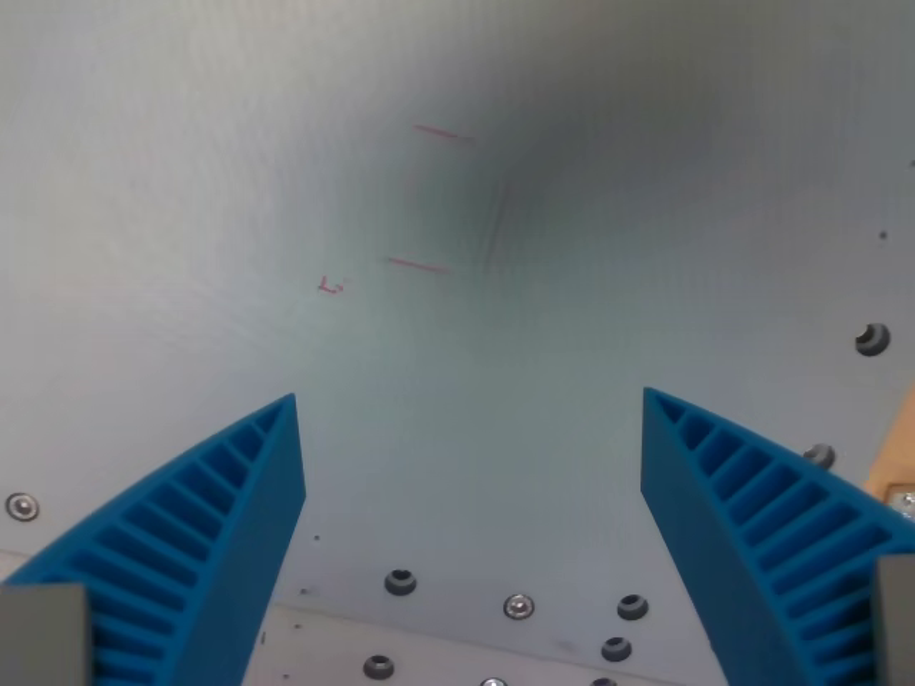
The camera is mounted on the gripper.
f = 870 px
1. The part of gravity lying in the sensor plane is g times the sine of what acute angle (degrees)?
19
